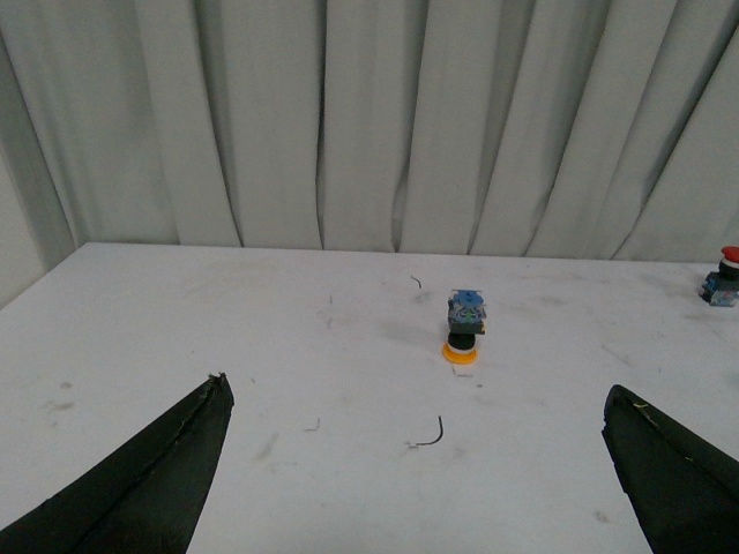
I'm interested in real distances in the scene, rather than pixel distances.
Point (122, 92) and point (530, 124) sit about 0.514 meters from each other.
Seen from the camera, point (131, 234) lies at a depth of 0.703 meters.
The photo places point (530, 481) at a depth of 0.377 meters.
